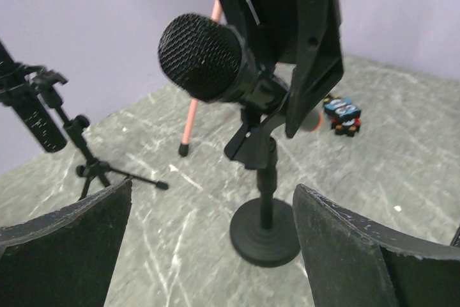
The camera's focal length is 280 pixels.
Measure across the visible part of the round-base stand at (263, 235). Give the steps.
True size ≈ 10.8 cm
Edge pixels: (256, 198), (270, 266)
Size in the image = √((270 - 256)² + (266 - 198)²) = 69 px
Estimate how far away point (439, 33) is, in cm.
63.6
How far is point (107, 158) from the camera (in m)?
0.582
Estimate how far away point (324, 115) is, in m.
0.595
